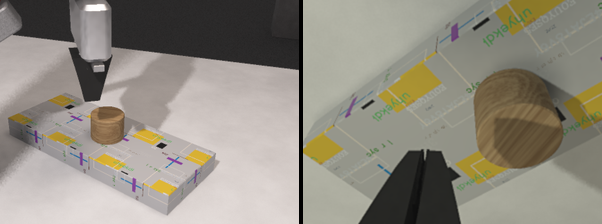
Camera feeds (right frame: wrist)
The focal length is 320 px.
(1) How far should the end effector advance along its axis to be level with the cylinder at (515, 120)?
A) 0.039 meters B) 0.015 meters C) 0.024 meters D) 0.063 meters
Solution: A)
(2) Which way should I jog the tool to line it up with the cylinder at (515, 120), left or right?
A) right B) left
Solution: A)
